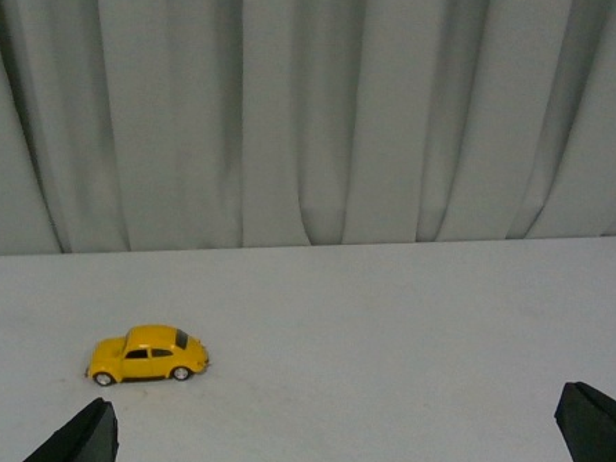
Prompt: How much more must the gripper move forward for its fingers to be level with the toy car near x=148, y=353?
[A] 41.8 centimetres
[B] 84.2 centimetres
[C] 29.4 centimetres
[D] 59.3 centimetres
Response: [C]

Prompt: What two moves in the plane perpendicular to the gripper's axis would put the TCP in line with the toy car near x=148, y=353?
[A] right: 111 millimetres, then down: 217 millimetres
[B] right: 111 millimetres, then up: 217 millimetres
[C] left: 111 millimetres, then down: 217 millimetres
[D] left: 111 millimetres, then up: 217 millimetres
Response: [C]

